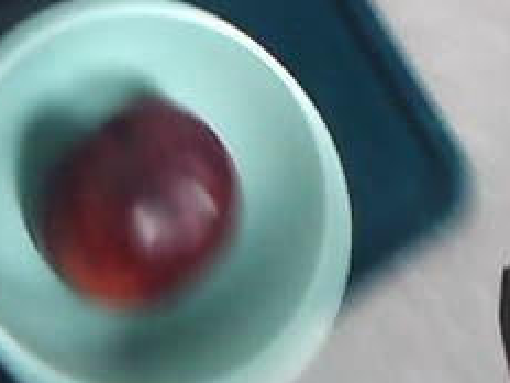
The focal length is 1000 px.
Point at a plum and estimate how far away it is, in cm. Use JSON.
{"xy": [143, 201], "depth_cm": 29.3}
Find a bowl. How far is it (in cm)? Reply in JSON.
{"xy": [304, 166], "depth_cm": 32.6}
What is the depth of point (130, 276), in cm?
29.6
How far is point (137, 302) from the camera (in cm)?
30.8
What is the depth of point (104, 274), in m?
0.30
